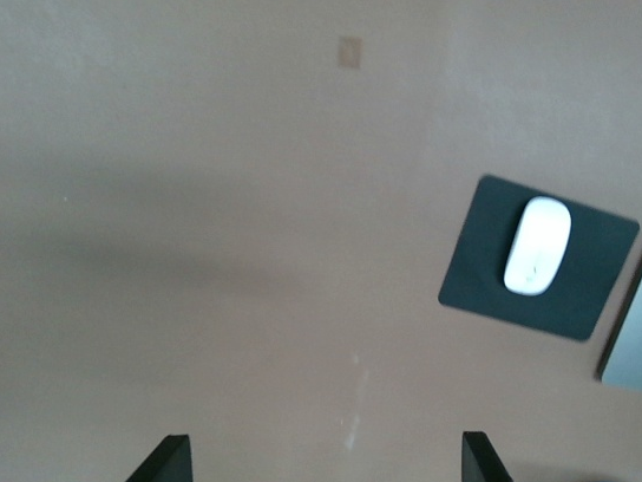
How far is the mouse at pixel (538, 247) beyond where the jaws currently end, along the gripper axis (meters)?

0.360 meters.

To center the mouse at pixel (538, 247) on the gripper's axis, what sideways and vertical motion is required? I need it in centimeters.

Right 21.5 centimeters, up 5.5 centimeters.

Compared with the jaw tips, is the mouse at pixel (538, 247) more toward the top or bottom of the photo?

Top.

